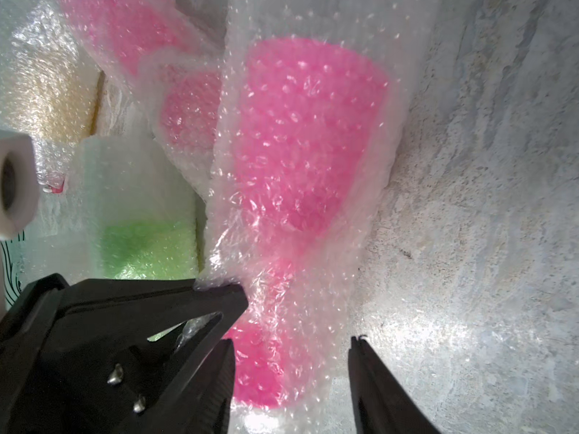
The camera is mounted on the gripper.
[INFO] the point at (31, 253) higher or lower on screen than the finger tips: Higher.
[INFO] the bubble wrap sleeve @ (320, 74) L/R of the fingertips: Right.
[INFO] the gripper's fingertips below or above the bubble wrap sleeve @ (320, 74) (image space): Below.
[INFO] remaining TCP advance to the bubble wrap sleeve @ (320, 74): 48 mm.
